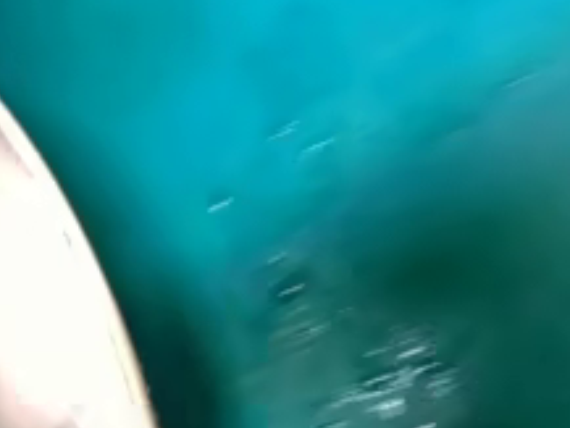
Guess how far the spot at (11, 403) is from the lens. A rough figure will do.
about 11 cm
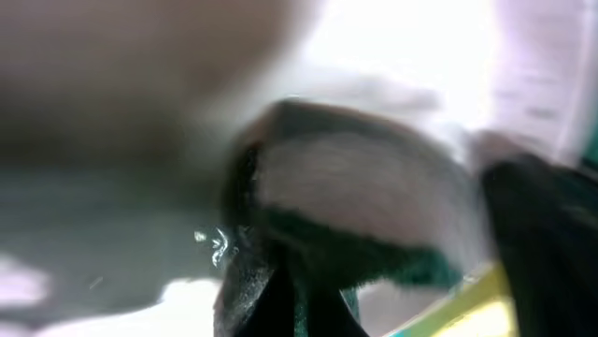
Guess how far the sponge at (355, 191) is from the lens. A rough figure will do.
about 8 cm
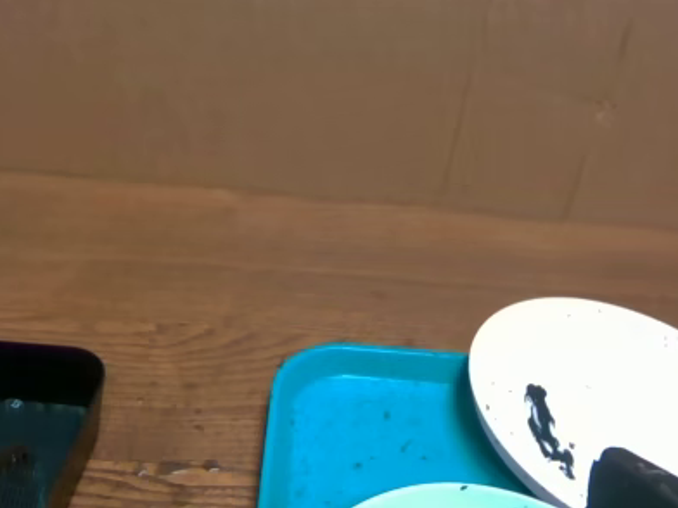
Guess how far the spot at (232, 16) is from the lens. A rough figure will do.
about 53 cm
